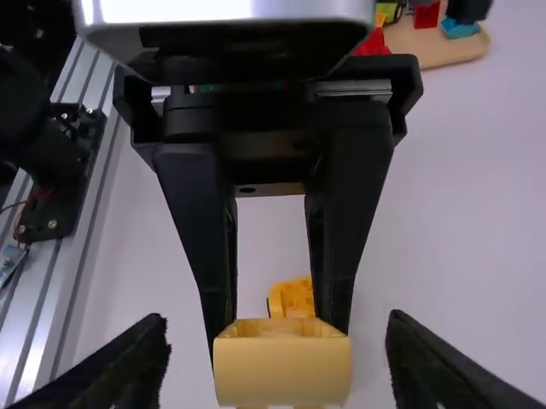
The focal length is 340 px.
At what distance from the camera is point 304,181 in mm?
148

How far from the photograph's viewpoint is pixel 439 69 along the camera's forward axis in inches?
17.74

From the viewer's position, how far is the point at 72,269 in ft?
1.22

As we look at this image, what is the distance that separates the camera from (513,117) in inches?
15.29

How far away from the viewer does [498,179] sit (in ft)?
1.16

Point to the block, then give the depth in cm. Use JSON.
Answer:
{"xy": [281, 369], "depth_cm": 7.8}

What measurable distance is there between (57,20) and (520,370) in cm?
217.8

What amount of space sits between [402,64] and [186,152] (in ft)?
0.25

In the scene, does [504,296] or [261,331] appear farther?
[504,296]

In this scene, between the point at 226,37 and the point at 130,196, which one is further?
the point at 130,196

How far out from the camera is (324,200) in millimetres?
107

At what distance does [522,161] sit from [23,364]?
1.816 ft

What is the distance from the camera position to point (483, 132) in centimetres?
38.5

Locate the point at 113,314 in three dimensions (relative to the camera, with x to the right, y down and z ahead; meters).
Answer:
(-0.174, 0.115, 0.360)

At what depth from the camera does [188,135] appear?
100mm

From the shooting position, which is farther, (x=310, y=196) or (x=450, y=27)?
(x=450, y=27)

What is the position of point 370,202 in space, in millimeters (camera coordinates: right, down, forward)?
(30, -2, 104)

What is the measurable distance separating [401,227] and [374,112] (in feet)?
0.88
